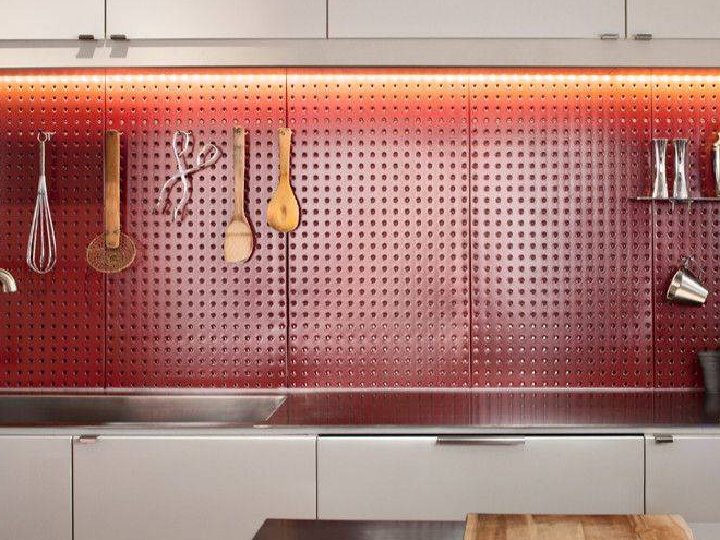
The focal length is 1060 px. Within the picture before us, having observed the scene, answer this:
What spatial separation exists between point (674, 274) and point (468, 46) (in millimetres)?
915

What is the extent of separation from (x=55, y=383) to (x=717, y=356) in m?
1.90

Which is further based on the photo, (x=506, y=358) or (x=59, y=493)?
(x=506, y=358)

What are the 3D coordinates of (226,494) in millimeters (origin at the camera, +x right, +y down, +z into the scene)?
(-310, 524, 2497)

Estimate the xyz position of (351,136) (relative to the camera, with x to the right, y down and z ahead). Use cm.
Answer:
(-2, -39, 313)

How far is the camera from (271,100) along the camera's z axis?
10.3ft

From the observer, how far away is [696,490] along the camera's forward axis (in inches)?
95.5

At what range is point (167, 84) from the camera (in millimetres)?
3155

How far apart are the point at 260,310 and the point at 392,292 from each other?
0.39 meters

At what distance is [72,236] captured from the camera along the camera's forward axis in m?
3.18

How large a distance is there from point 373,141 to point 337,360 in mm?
651

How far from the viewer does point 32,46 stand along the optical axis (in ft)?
9.40

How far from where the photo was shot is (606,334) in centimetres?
307

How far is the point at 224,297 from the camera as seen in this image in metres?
3.14

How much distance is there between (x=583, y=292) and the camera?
3072 mm

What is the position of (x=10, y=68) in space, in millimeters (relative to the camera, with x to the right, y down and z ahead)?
(-928, -537, 2906)

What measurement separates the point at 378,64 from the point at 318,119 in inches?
15.7

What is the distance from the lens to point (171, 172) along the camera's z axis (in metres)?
3.16

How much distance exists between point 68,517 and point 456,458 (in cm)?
93

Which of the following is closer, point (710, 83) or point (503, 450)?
point (503, 450)

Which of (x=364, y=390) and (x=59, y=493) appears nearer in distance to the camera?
(x=59, y=493)
